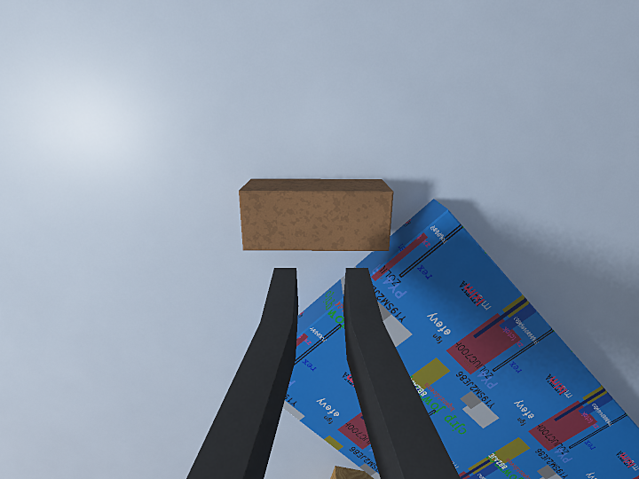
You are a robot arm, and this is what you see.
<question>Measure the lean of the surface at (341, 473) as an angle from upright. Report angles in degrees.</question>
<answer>0</answer>
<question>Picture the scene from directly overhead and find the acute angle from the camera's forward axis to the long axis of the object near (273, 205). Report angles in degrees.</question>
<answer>89</answer>
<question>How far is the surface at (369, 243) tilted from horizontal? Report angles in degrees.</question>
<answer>0</answer>
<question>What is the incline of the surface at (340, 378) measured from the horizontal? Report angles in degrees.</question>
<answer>0</answer>
